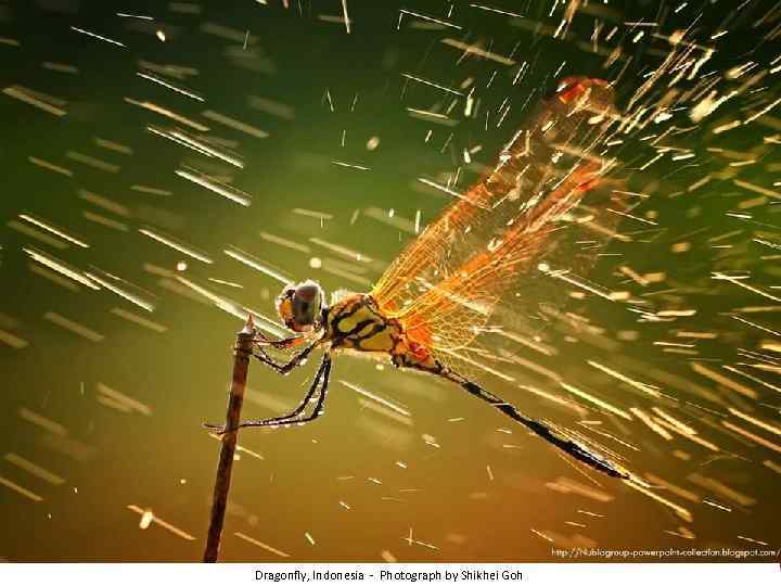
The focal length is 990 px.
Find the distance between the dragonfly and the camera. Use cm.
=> From the lens, the dragonfly is about 10.9 cm away.
